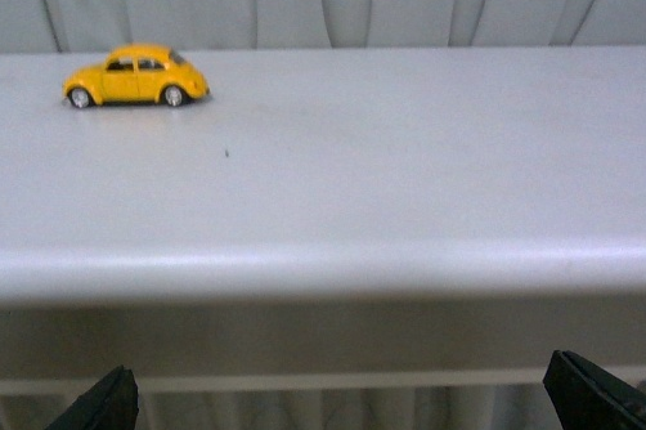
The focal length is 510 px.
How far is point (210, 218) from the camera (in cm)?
27.3
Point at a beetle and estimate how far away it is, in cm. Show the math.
Position in the image: (137, 76)
Edges: (69, 76), (201, 74)
Size in the image = √((201 - 69)² + (76 - 74)²) = 132 px
Actual size ≈ 11.0 cm
Depth = focal length · actual size / size in the image = 510 · 11.0 / 132 = 42.5 cm
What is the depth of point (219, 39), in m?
0.56
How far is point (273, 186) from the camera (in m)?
0.31
